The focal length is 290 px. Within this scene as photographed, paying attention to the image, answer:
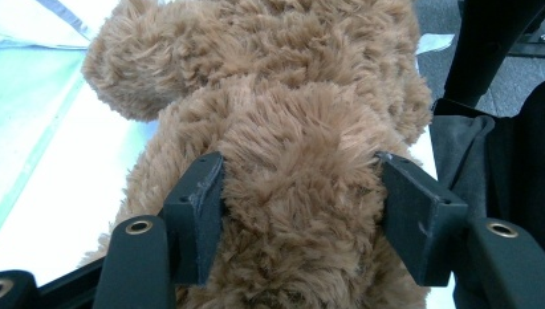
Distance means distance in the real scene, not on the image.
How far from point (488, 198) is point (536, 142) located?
0.064 metres

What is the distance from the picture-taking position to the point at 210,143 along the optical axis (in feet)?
0.323

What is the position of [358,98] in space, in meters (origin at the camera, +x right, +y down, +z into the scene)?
(0.031, -0.020, 0.102)

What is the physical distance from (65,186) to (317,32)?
214 millimetres

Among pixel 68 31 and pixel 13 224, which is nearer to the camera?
pixel 13 224

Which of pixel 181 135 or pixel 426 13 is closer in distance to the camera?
pixel 181 135

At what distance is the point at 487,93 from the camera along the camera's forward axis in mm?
988

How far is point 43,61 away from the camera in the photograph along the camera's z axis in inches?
10.87

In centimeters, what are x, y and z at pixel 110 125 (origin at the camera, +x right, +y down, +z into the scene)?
(-13.4, -2.4, 23.6)

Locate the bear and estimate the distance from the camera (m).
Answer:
(292, 94), 0.096 m

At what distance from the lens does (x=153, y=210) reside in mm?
89

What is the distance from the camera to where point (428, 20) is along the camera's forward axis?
3.837 feet

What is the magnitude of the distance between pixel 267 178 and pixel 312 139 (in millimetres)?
19

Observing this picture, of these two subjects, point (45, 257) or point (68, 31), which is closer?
point (45, 257)

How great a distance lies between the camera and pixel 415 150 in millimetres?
211

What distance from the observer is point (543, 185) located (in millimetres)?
234

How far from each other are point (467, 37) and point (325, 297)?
440mm

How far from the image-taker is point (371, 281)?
82 mm
